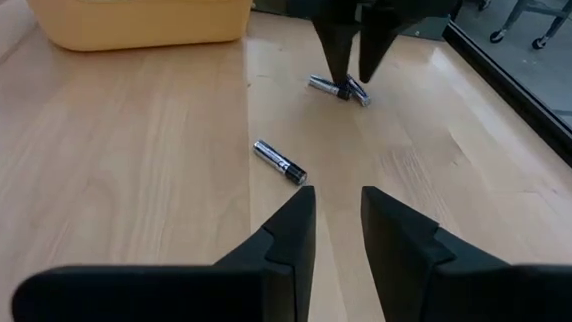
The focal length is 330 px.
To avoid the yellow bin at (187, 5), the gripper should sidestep right.
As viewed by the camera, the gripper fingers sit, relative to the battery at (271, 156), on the right.
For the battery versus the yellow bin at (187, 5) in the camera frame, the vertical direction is down.
